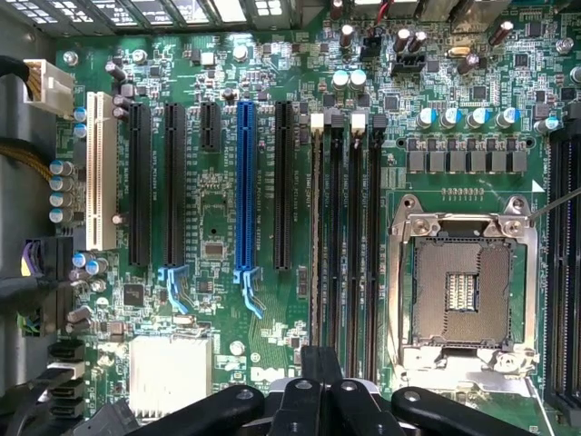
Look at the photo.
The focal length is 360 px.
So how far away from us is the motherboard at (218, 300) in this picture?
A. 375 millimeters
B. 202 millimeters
B
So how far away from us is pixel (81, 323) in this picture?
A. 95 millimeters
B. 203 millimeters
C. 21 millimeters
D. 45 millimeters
B
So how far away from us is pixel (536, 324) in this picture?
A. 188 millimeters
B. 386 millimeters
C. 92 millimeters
A
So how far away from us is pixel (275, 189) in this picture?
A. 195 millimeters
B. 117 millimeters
A
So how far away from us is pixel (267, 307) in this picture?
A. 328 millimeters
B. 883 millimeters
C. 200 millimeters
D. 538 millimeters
C
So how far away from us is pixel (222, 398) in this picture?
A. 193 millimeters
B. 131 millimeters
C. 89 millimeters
C
